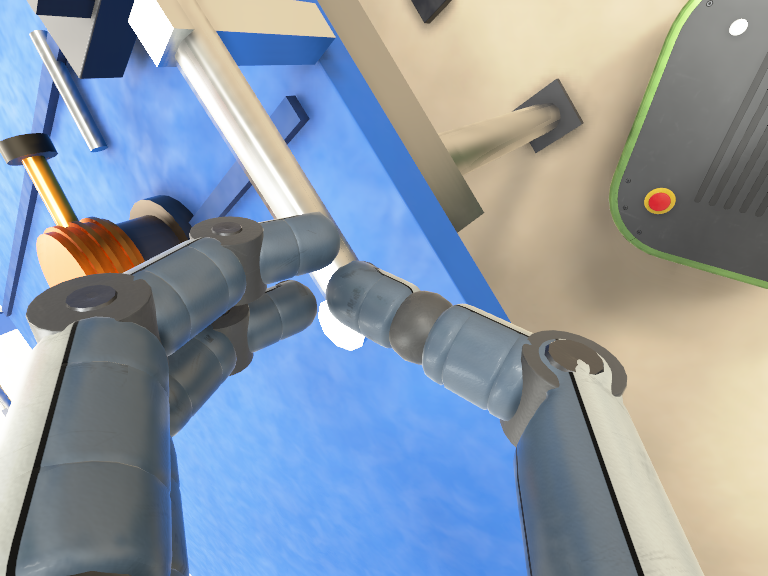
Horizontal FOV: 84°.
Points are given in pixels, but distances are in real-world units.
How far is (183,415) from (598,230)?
1.17 m

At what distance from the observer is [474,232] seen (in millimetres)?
1271

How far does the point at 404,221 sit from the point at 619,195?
2.018 ft

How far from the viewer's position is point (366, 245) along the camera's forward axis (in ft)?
1.32

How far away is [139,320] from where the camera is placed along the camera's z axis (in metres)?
0.07

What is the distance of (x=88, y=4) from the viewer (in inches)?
14.47

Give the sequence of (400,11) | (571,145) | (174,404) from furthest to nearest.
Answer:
(400,11) > (571,145) > (174,404)

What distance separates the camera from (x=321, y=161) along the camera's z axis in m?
0.39

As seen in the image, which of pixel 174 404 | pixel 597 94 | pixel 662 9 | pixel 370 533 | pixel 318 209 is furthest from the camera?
pixel 597 94

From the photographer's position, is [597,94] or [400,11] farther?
[400,11]

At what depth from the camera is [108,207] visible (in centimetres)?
65.4

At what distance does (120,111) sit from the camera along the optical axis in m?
0.53

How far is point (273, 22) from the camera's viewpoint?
28.7cm

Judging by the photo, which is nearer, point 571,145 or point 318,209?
point 318,209

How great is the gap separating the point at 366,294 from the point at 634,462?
0.209ft

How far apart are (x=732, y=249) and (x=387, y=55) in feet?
2.25

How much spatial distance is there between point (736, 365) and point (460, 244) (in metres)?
1.04

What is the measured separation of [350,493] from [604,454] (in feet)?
2.00

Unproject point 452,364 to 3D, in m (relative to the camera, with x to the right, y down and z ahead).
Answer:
(0.015, 0.016, 0.091)

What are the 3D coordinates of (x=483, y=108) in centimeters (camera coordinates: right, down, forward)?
(26.1, -47.2, 111.3)

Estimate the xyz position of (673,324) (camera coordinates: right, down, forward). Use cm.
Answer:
(73.4, 9.3, 107.4)

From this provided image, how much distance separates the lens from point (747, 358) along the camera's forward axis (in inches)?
39.97
